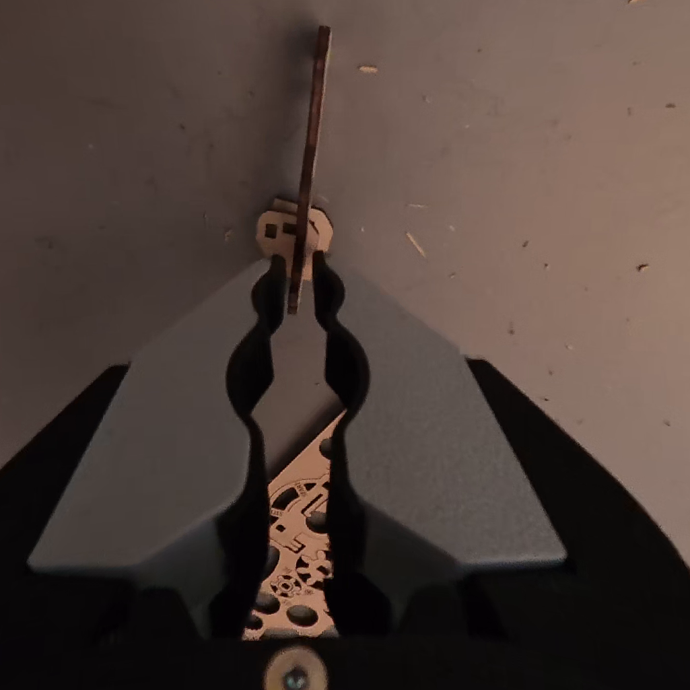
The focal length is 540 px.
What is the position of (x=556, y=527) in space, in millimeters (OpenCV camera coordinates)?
(26, 22, 72)

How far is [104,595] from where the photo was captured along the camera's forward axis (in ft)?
0.203

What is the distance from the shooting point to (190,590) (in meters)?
0.071

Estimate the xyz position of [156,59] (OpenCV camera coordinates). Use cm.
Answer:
(-5.2, -7.8, 13.9)

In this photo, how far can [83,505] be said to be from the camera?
0.070m

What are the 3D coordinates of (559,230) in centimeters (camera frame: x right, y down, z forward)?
(6.0, -3.3, 15.6)

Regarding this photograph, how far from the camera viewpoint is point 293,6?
131mm

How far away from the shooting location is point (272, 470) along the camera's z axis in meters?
0.203

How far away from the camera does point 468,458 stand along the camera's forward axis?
0.080 meters

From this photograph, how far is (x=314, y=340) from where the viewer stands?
177mm

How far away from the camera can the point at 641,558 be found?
0.070m

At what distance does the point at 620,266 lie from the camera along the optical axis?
0.524 feet

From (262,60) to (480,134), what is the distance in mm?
62
